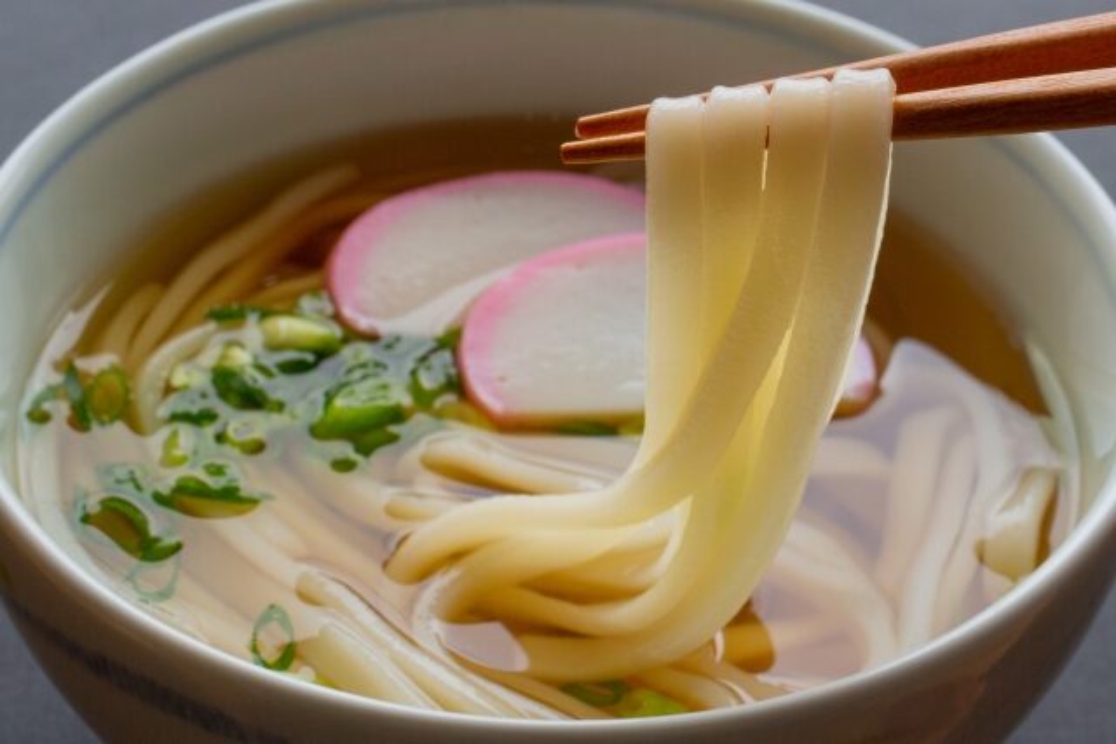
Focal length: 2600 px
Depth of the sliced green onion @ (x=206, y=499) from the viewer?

364 millimetres

